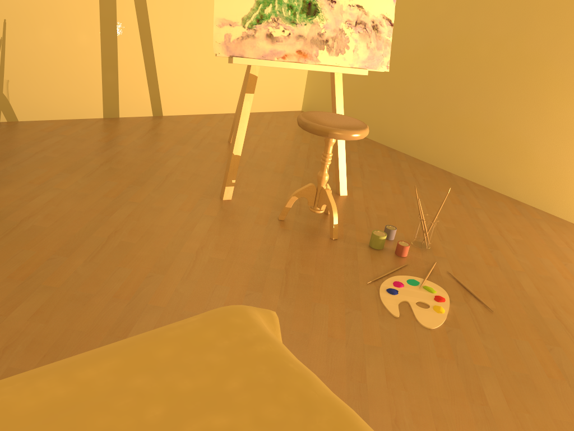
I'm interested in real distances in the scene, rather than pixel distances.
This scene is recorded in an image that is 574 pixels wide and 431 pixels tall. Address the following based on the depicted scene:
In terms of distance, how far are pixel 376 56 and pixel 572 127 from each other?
136 centimetres

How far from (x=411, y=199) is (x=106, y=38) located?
2.39 m

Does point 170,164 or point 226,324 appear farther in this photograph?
point 170,164

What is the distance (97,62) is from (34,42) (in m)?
0.43

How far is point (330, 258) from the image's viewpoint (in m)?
2.28

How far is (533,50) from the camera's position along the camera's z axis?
3210 millimetres

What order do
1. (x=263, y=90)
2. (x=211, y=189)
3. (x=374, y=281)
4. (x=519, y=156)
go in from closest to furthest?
(x=374, y=281) < (x=211, y=189) < (x=519, y=156) < (x=263, y=90)

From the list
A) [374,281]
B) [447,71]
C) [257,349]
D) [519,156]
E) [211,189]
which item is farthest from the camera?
[447,71]

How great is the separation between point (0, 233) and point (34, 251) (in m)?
0.21

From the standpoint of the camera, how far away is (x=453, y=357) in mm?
1755

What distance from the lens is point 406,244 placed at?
241cm

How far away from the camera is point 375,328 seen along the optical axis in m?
1.85

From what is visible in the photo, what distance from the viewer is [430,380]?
1.63 metres

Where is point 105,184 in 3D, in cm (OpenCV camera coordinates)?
(-97, -17, 265)

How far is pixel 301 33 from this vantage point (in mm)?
2579

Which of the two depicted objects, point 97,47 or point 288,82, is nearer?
point 97,47

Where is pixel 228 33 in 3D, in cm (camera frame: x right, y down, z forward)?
(-28, -88, 242)

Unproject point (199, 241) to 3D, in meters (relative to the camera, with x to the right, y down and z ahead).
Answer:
(-0.39, 0.12, 2.24)

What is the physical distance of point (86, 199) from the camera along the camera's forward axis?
96.5 inches

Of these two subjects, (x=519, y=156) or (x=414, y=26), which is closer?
(x=519, y=156)

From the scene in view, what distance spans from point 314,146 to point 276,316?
2.82 m

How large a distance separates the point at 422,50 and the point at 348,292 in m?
2.51

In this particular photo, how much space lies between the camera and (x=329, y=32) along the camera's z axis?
104 inches
